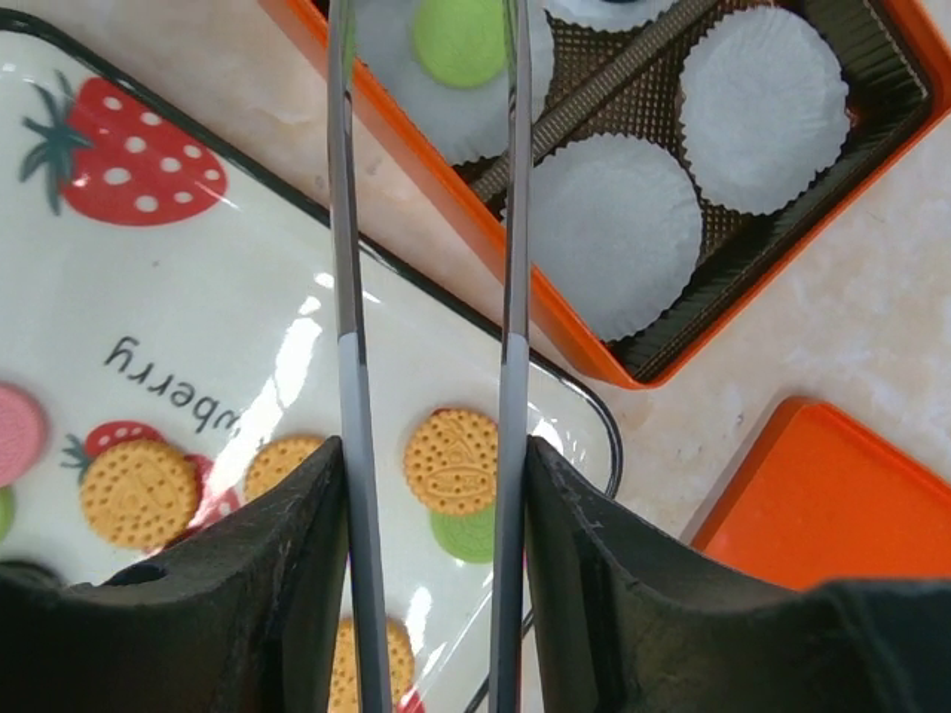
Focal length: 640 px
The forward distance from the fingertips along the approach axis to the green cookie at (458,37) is 21.1 cm.
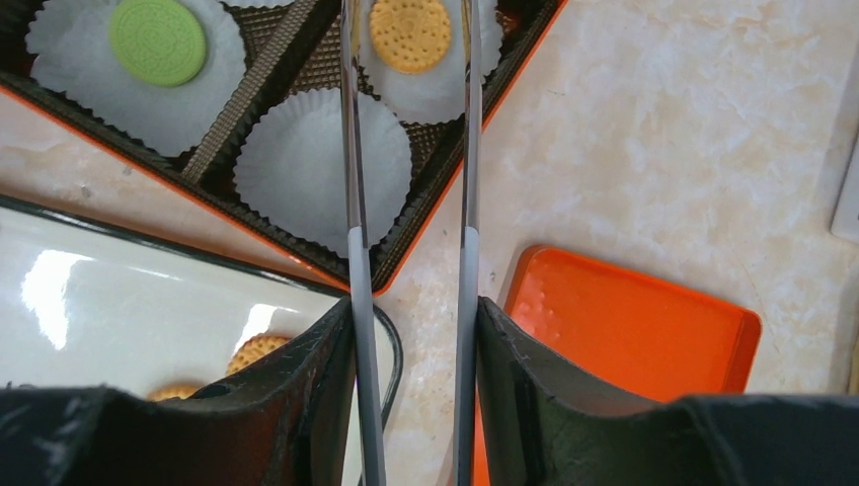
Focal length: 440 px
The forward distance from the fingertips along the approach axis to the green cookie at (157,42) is 14.5 cm.
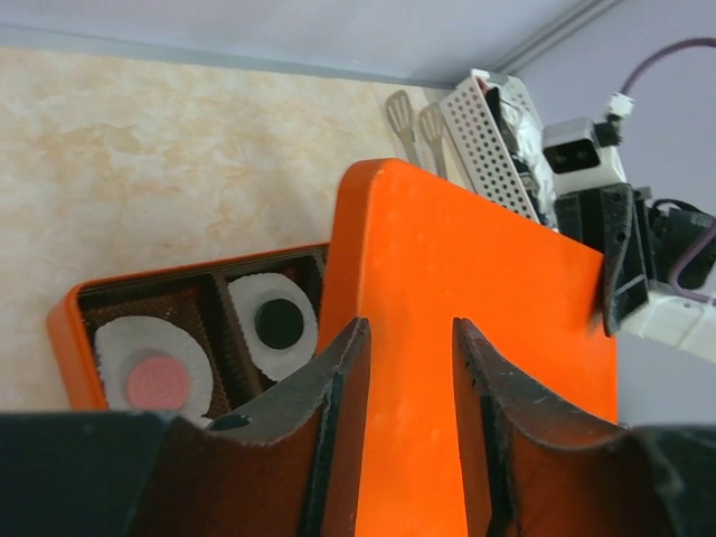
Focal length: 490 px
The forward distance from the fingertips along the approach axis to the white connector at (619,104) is 27.2 cm.
